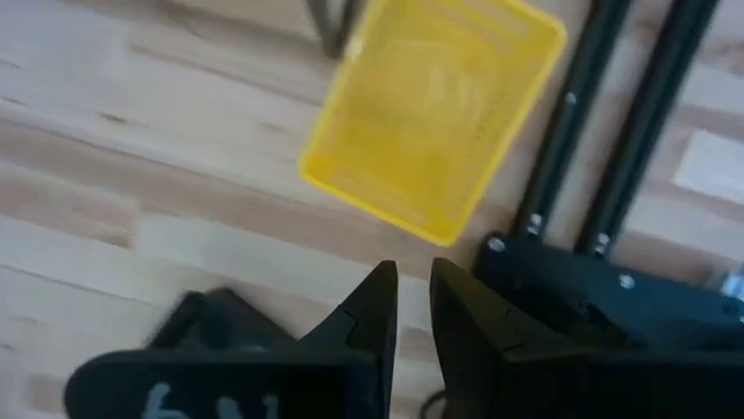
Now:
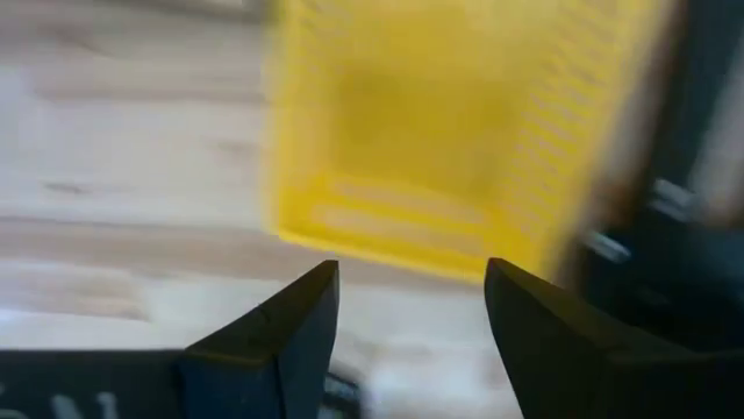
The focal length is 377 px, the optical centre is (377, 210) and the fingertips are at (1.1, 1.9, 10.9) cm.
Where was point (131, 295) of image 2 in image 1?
[127, 222]
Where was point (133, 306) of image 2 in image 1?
[125, 233]
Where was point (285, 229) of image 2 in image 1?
[309, 175]
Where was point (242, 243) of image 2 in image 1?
[246, 199]
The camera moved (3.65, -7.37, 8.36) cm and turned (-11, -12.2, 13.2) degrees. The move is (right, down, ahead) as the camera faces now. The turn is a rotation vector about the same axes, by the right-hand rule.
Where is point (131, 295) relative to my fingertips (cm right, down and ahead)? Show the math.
Same point in image 1: (127, 222)
Lens distortion: small
Corrected for the turn = (127, 222) rotated by (11, 12.2, -13.2) degrees = (230, 195)
Shift in y = 195 - 295 = -100 px
Pixels from centre = 195 - 210 = -15 px
Depth = (focal length · move down - pixels from centre · move ahead) / shift = (377 · (-7.37) - (-15) · 8.36) / (-100) = (-2778.49 - (-125.4)) / (-100) = -2653.09 / (-100) = 26.5 cm
Right of the camera ≈ -17.5 cm
Down from the camera ≈ 6.0 cm
Offset = (right, down, depth) - fingertips = (-17.5, 6.0, 26.5) - (1.1, 1.9, 10.9) = (-18.6, 4.1, 15.6) cm
Would the fingertips close on that exact spot? no
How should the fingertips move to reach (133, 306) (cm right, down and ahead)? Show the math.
Same point in image 1: (125, 233)
Lens distortion: small
Corrected for the turn = (125, 233) rotated by (11, 12.2, -13.2) degrees = (231, 204)
Shift in y = 204 - 306 = -102 px
Pixels from centre = 204 - 210 = -6 px
Depth = (focal length · move down - pixels from centre · move ahead) / shift = (377 · (-7.37) - (-6) · 8.36) / (-102) = (-2778.49 - (-50.16)) / (-102) = -2728.33 / (-102) = 26.7 cm
Right of the camera ≈ -17.6 cm
Down from the camera ≈ 6.9 cm
Offset = (right, down, depth) - fingertips = (-17.6, 6.9, 26.7) - (1.1, 1.9, 10.9) = (-18.7, 5.0, 15.8) cm
Would the fingertips close on that exact spot? no
